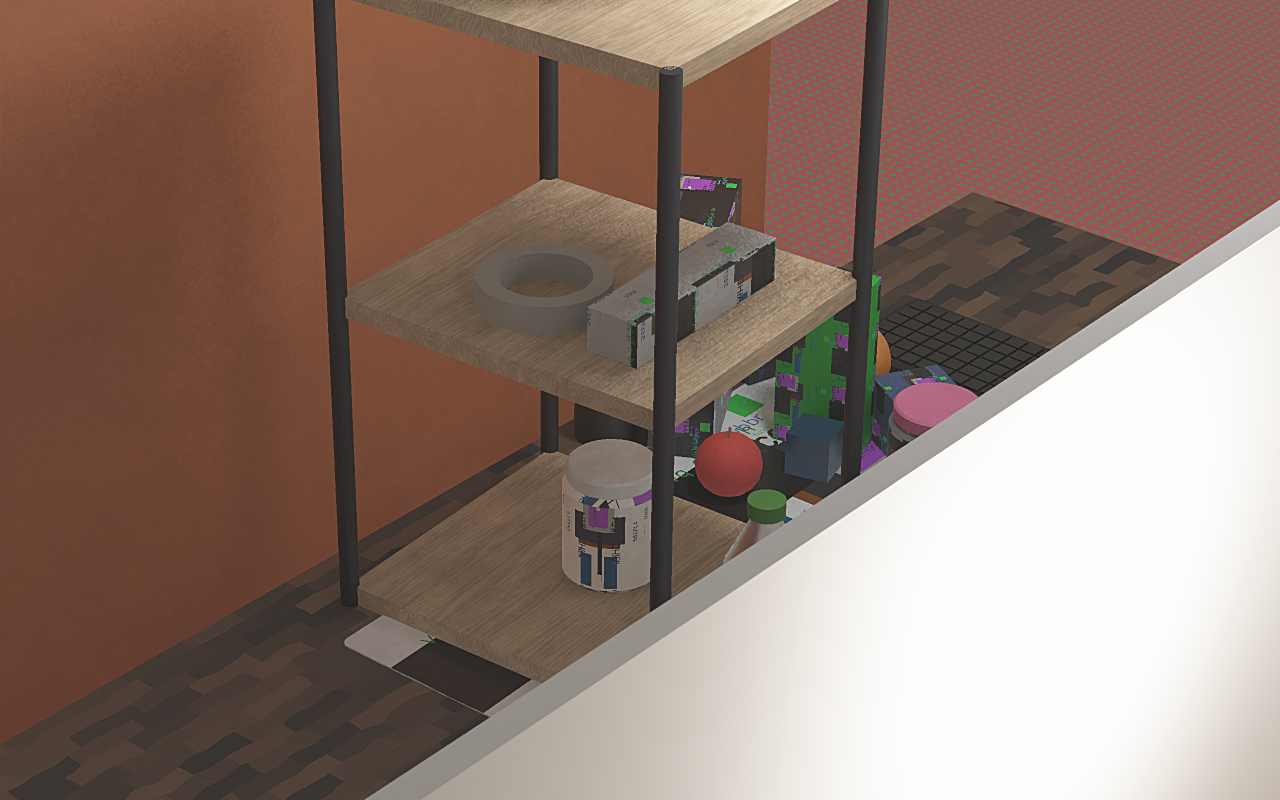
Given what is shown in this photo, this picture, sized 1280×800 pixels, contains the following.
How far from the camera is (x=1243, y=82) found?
196.24 inches

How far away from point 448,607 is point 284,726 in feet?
0.615

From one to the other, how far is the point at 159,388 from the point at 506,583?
45.1cm

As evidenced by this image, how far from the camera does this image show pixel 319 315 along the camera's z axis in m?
2.755

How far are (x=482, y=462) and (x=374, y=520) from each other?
16.4cm

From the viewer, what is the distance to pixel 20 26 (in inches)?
92.27

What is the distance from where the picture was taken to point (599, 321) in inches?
83.69

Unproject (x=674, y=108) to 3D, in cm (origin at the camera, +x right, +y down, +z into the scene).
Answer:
(2.4, -20.0, 193.6)

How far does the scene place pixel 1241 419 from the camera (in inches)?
76.18

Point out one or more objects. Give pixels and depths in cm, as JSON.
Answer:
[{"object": "cube", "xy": [814, 447], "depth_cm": 252.5}]

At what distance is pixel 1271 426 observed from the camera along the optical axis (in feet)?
6.497

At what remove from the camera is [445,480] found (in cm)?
299.9

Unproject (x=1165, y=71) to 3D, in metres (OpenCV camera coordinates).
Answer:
(0.934, -0.584, 5.023)

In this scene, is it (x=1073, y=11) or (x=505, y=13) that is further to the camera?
(x=1073, y=11)

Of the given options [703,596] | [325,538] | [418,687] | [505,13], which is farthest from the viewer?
[325,538]

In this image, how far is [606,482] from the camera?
7.535 feet

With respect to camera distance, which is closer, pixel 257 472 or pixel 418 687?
pixel 418 687

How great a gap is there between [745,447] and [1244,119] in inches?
101.97
